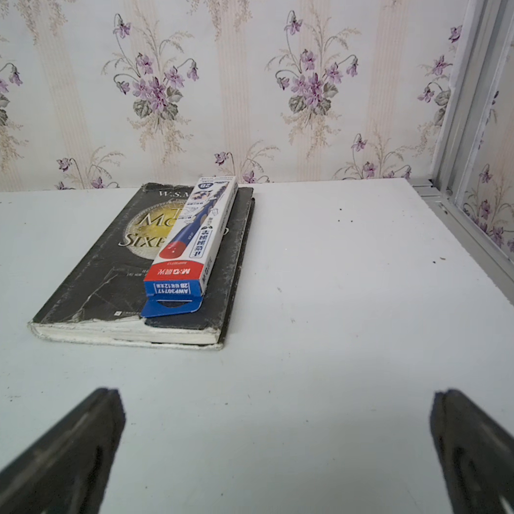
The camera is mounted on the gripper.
Q: From the wrist camera, does the black book at (92, 307) show up left or right of the gripper? Reply in plain English.
A: I'm going with left.
Q: What's the along-axis gap between the gripper tips and the black book at (92, 307) in m? Roughly is fine. Reply in plain English.
A: 0.14 m forward.
